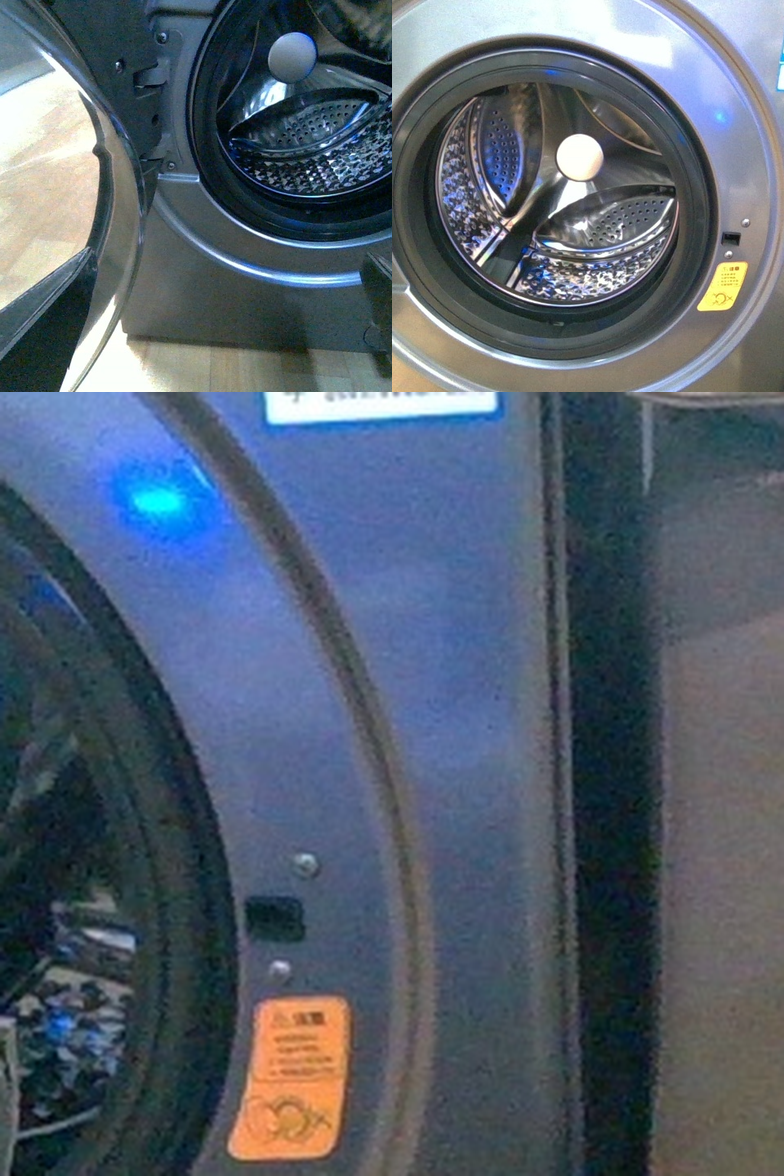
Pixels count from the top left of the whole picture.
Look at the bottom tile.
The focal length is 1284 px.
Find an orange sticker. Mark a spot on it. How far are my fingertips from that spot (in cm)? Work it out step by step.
Where the fingertips would meet: at (507, 1031), depth ≈ 10.0 cm
Orange sticker: at (290, 1078), depth ≈ 40.5 cm
Ahead = object depth - fingertip depth = 40.5 - 10.0 = 30.5 cm
Right of the fingertips ≈ -4.5 cm
Down from the fingertips ≈ 8.3 cm
Total distance = √(ahead² + right² + down²) = √(30.5² + (-4.5)² + 8.3²) = 31.9 cm
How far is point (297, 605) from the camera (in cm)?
35.1
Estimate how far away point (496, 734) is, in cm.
35.0
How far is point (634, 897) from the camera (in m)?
0.401
